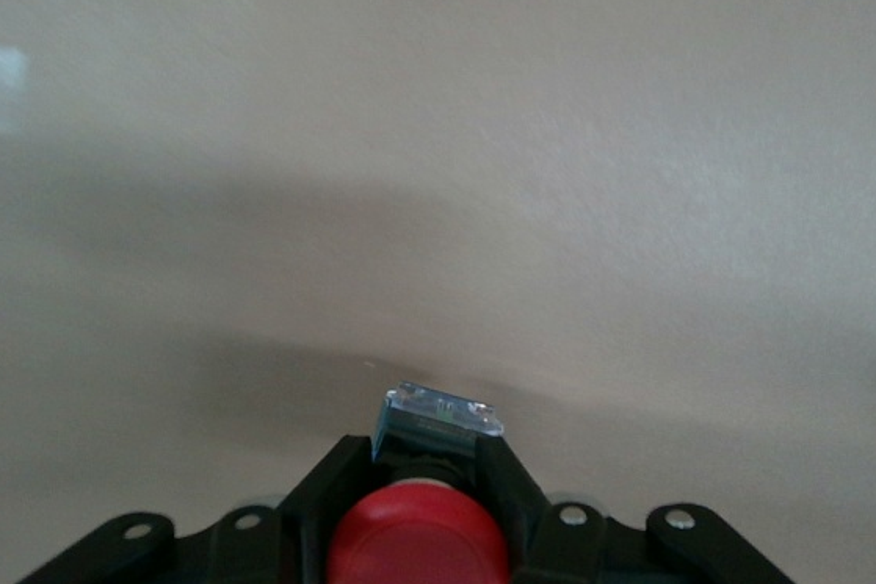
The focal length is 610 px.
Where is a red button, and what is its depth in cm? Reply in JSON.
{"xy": [417, 544], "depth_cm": 11.3}
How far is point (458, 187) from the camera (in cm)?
23.2
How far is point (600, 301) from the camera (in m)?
0.239
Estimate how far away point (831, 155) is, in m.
0.238
